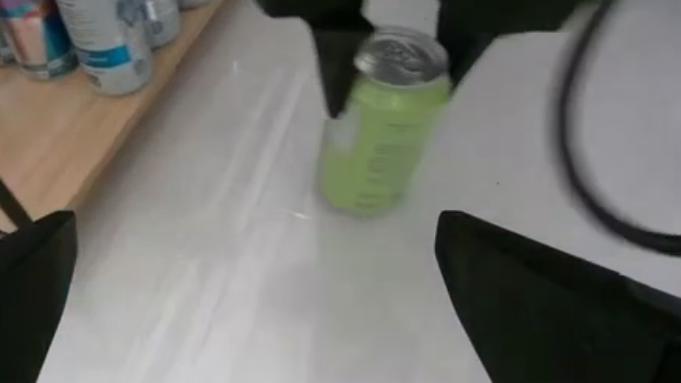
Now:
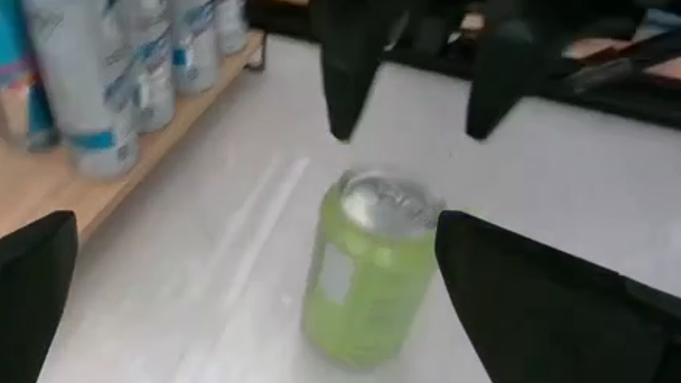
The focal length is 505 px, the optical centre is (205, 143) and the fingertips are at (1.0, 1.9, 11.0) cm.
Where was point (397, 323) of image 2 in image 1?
[401, 170]
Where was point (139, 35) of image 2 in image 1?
out of view
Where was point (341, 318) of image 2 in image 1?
[347, 165]
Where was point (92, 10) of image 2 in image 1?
out of view
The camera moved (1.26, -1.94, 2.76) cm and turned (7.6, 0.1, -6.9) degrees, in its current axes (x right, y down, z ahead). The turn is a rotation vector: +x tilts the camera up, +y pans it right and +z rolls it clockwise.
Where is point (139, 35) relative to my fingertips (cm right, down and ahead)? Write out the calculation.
Match in image 1: out of view, so can't triangulate
Depth by eye ≈ 35.1 cm
Right of the camera = (x − centre x) × depth ÷ focal length = (139 − 205) × 35.1 ÷ 505 = -4.6 cm
Down from the camera = (y − centre y) × depth ÷ focal length = (35 − 143) × 35.1 ÷ 505 = -7.5 cm
Offset = (right, down, depth) − fingertips = (-4.6, -7.5, 35.1) − (1.0, 1.9, 11.0) = (-5.6, -9.4, 24.1) cm
If I closed now, would that point be between the fingertips? no
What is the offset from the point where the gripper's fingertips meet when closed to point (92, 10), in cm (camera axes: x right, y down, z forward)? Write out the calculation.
Match in image 1: out of view, so can't triangulate
Depth by eye ≈ 28.9 cm
Right of the camera = (x − centre x) × depth ÷ focal length = (92 − 205) × 28.9 ÷ 505 = -6.5 cm
Down from the camera = (y − centre y) × depth ÷ focal length = (10 − 143) × 28.9 ÷ 505 = -7.6 cm
Offset = (right, down, depth) − fingertips = (-6.5, -7.6, 28.9) − (1.0, 1.9, 11.0) = (-7.5, -9.5, 17.9) cm
If I closed now, would that point be between the fingertips? no
